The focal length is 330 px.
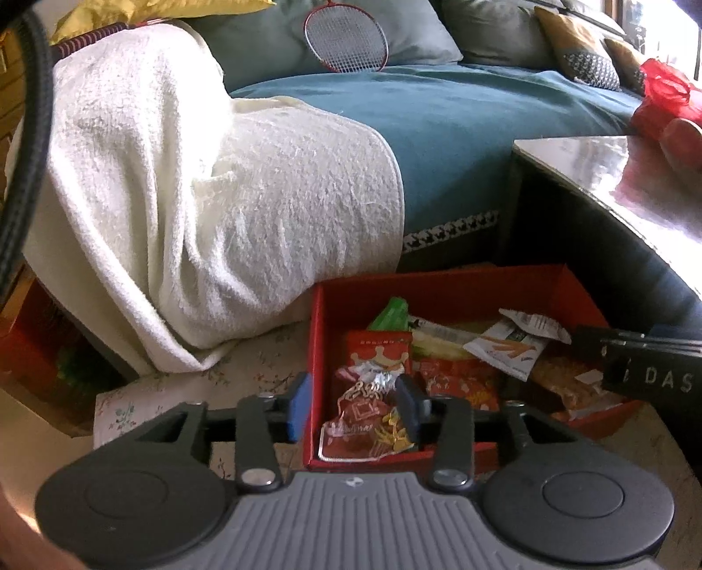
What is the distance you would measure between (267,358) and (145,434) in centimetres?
27.6

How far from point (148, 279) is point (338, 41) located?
27.39 inches

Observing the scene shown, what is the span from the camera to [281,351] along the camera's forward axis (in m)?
0.347

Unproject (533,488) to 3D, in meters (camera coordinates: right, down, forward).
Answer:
(0.036, 0.038, 0.052)

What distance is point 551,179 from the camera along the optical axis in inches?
11.59

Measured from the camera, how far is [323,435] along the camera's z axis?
204 millimetres

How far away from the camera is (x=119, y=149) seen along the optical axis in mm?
180

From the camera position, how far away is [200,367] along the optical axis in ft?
0.983

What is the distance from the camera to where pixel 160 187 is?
226 millimetres

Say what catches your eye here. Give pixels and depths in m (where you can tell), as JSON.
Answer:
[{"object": "clear-windowed red snack packet", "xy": [366, 429]}, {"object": "sofa", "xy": [461, 118], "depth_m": 0.328}, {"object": "white towel", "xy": [197, 175], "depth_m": 0.262}]

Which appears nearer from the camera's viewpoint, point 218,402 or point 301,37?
point 218,402

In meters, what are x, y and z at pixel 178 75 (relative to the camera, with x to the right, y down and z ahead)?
(-0.156, -0.201, 0.205)

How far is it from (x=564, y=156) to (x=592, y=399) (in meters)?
0.278

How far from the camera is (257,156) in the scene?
293 millimetres

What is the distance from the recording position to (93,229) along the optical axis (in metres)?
0.179

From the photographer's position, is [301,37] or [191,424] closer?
[191,424]

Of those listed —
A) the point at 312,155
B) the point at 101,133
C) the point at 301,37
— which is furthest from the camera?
the point at 301,37

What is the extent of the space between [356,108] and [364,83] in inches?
8.73
